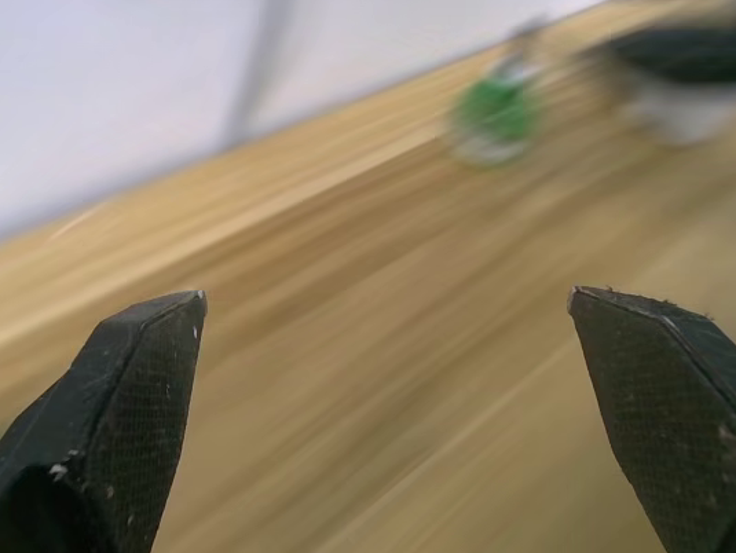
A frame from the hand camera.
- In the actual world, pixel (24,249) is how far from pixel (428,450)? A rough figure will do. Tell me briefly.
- Just about 22 centimeters.
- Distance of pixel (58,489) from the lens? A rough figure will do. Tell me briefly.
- About 6 centimeters.
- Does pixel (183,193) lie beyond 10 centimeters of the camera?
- Yes
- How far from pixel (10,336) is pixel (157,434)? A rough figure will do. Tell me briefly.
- Just about 21 centimeters.
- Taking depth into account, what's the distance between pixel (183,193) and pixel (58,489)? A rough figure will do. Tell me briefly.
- About 27 centimeters, straight-line.
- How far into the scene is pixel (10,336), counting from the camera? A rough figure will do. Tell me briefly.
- 24 centimeters, roughly.
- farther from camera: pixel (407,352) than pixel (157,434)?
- Yes
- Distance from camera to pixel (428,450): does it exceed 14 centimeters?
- Yes
